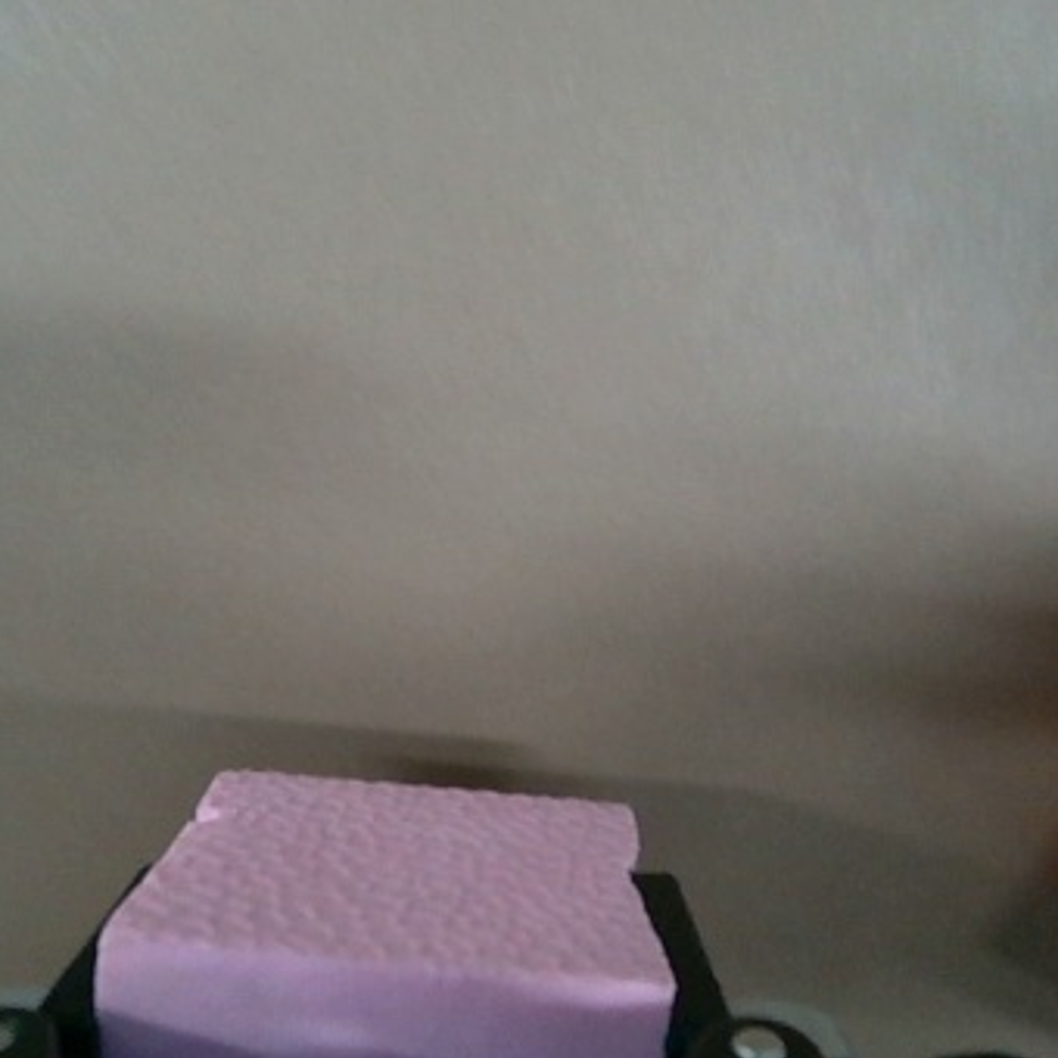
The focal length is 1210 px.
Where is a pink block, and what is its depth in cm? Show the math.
Location: (387, 997)
Opposite edges: (101, 1008), (667, 1008)
Apparent span = 667 - 101 = 566 px
Actual span ≈ 5.6 cm
Distance from the camera = focal length × actual span / apparent span = 1210 × 5.6 / 566 = 12.0 cm
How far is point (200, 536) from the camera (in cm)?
20.1
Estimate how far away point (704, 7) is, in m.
0.188
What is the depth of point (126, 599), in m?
0.202
